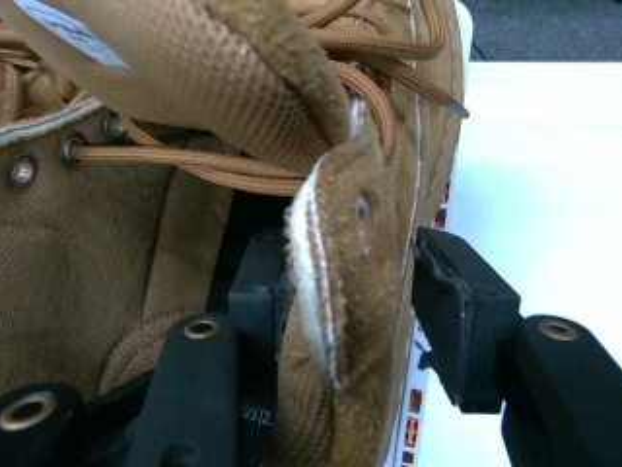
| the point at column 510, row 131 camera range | 0.363 metres |
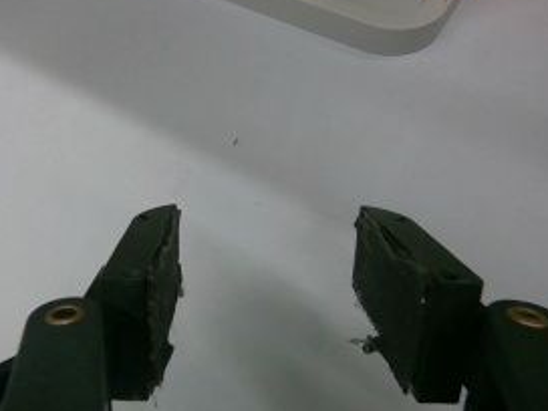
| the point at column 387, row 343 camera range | 0.084 metres |
